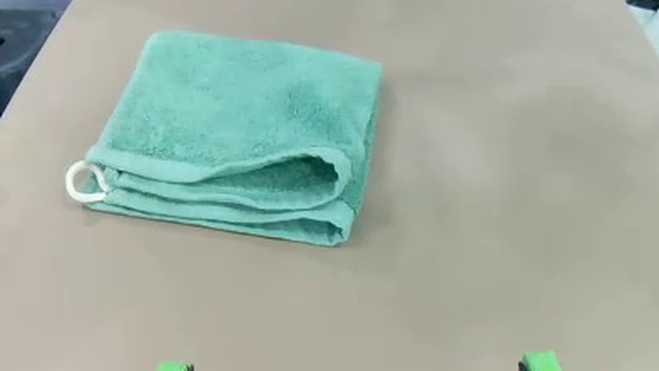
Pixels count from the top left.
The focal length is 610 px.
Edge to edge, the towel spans 18.2 cm.
